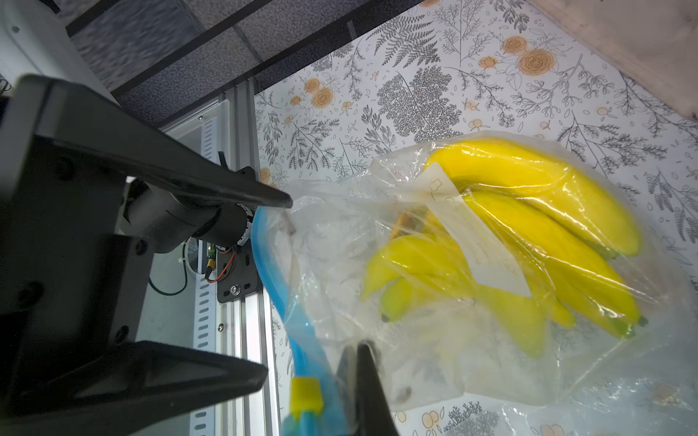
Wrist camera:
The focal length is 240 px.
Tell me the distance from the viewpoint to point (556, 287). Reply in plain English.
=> The estimated depth of point (556, 287) from the camera is 186 millimetres.
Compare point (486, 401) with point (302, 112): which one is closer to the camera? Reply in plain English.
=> Of point (486, 401) and point (302, 112), nearest the camera position is point (486, 401).
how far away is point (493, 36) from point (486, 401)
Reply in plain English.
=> As the crow flies, point (486, 401) to point (493, 36) is 420 millimetres.
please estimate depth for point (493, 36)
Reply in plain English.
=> As far as I can tell, point (493, 36) is 343 millimetres from the camera.
